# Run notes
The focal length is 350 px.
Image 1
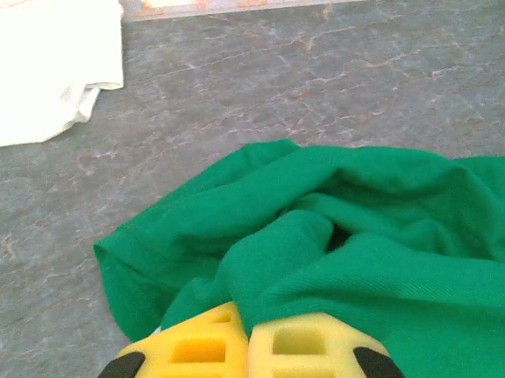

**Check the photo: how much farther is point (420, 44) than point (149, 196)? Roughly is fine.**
11 cm

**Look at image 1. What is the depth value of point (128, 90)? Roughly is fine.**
36 cm

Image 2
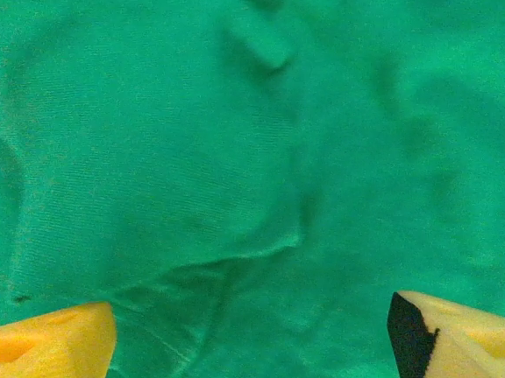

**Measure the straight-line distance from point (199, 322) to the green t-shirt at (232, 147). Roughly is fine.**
7 cm

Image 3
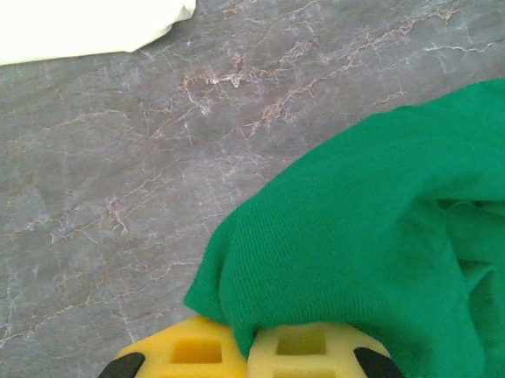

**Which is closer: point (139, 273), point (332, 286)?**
Point (332, 286)

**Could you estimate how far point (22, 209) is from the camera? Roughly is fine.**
22 cm

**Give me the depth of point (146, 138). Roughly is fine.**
21 cm

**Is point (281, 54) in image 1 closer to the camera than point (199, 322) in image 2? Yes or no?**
No

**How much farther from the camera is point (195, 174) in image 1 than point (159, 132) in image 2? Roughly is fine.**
18 cm

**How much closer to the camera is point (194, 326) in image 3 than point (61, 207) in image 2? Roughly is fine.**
4 cm

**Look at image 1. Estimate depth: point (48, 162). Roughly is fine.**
31 cm

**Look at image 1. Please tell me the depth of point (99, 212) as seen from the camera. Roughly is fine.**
28 cm

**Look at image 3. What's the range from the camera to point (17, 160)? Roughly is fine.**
22 cm

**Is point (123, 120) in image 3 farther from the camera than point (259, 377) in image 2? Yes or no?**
Yes

